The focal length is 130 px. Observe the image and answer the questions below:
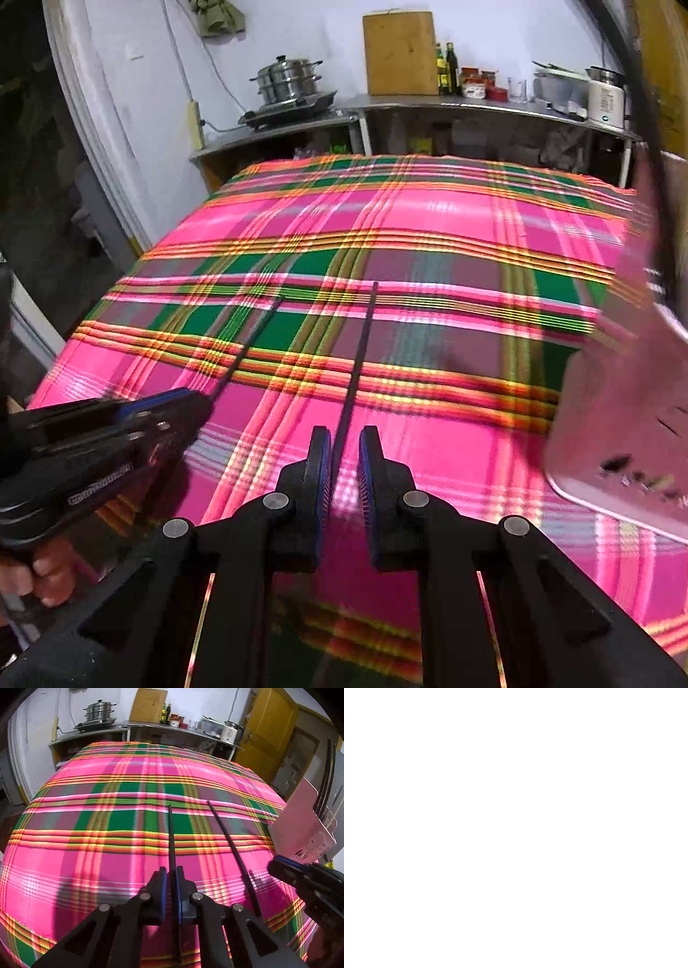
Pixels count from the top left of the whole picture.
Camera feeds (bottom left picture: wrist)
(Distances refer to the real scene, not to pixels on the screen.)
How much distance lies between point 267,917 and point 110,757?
0.456 metres

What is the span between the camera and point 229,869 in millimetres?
148

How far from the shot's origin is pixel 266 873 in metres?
0.151

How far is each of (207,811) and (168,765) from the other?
0.161m

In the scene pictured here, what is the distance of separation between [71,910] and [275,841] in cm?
32.6

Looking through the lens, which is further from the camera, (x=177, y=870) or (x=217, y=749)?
(x=217, y=749)

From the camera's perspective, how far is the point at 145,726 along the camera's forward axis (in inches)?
30.00

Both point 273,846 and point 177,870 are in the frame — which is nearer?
point 177,870

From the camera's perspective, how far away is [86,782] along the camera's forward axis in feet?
0.651

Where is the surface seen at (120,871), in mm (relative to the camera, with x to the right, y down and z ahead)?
(-50, 35, 123)

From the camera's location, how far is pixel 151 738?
3.593ft

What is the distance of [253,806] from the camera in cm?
25.5

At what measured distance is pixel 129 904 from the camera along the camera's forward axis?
7.1cm

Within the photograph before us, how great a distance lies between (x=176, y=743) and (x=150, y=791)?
1.370 meters

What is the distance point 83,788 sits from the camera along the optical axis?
0.187 metres

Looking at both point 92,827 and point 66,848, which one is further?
point 92,827

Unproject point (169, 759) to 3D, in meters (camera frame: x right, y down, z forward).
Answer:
(-0.002, -0.209, 0.316)
